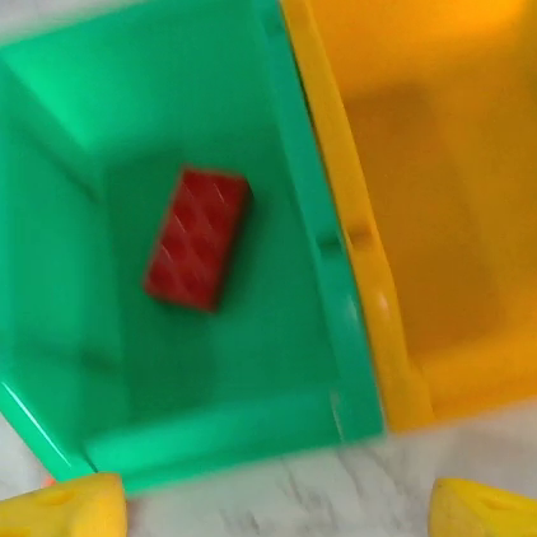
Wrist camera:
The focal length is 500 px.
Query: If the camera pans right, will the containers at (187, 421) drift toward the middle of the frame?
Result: no
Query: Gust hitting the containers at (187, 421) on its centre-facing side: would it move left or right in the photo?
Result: left
